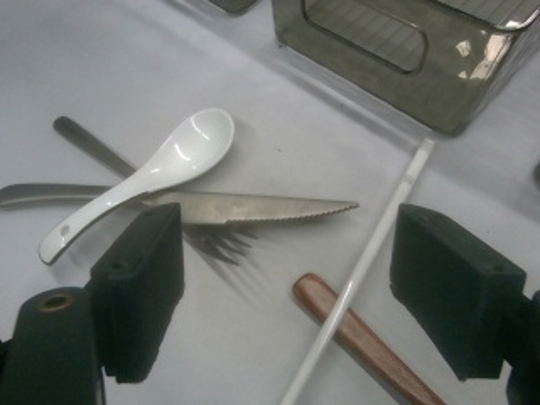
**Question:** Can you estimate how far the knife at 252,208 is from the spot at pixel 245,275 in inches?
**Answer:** 1.5 inches.

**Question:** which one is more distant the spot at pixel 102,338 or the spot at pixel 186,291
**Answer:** The spot at pixel 186,291.

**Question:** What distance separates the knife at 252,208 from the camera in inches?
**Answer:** 8.0 inches.

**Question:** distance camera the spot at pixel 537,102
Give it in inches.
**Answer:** 9.0 inches.

